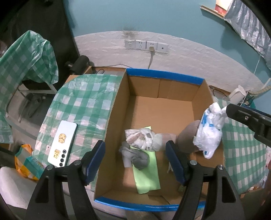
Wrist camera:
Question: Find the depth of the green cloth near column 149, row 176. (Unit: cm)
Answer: I'd estimate 21.8 centimeters.

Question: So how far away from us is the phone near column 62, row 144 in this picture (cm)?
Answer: Approximately 26.3 centimeters.

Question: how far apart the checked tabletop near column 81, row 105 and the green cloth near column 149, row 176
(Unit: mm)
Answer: 321 millimeters

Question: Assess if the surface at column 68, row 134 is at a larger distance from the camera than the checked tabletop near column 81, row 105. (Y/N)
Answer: N

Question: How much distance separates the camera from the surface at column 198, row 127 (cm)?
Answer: The camera is 17.5 centimeters from the surface at column 198, row 127.

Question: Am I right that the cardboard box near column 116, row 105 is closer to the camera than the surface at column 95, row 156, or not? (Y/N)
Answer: N

